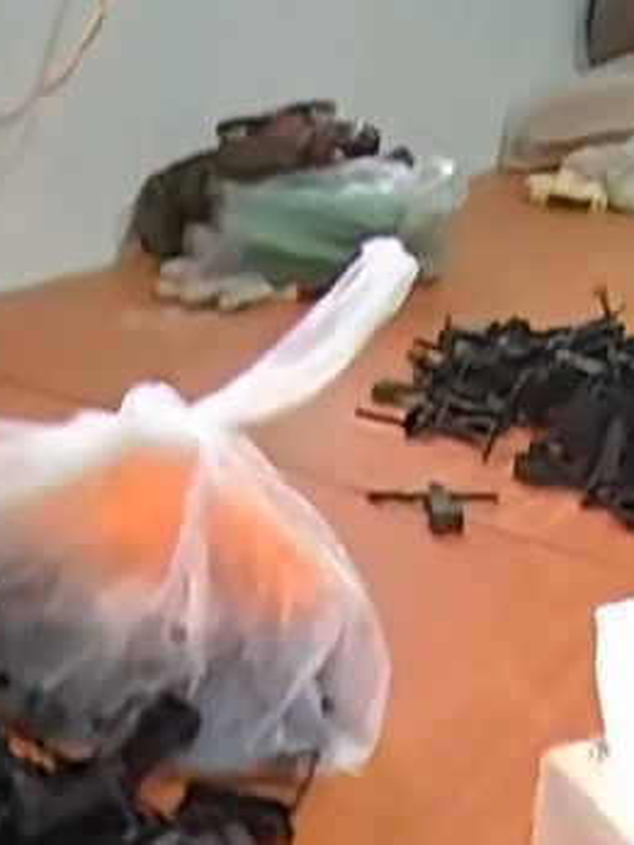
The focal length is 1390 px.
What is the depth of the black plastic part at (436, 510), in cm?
91.2
